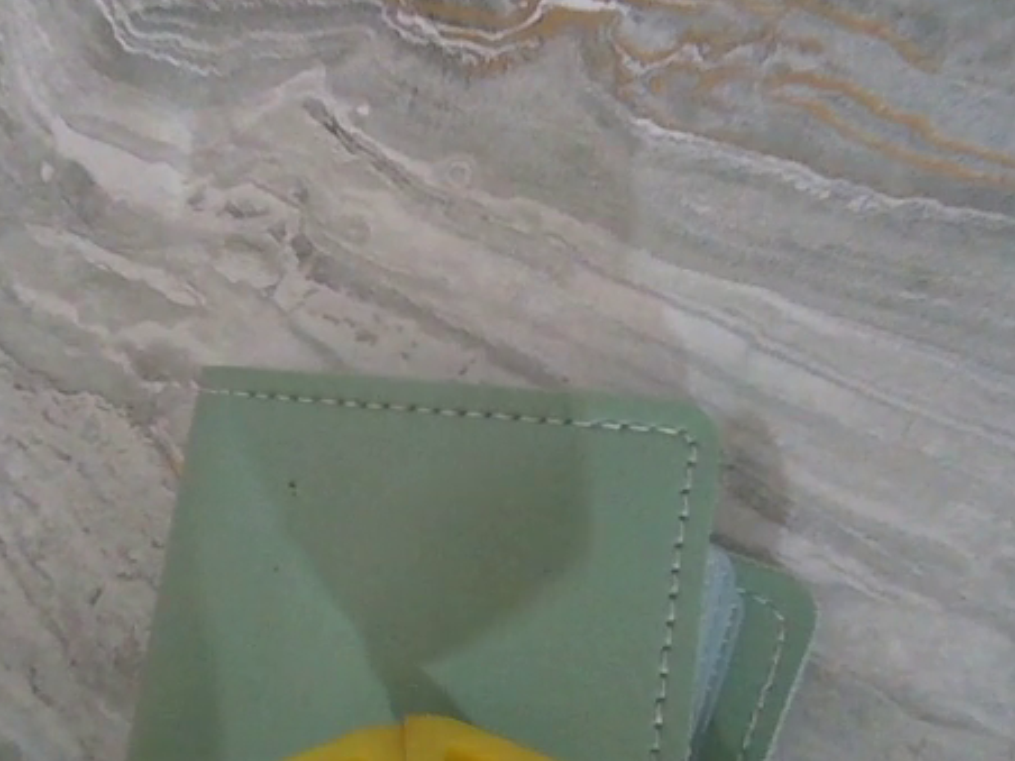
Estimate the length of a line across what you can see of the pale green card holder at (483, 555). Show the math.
Real span ≈ 8.3 cm
Edges: (160, 594), (810, 634)
Span in the image = √((810 - 160)² + (634 - 594)²) = 651 px
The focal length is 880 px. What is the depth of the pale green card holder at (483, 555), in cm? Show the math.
Depth = focal length · real span / span in the image = 880 · 8.3 / 651 = 11.2 cm
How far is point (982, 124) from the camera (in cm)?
10.4
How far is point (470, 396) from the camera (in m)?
0.106
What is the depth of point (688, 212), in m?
0.113
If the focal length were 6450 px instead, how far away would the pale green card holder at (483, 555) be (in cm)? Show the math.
Depth = focal length · real span / span in the image = 6450 · 8.3 / 651 = 82.2 cm
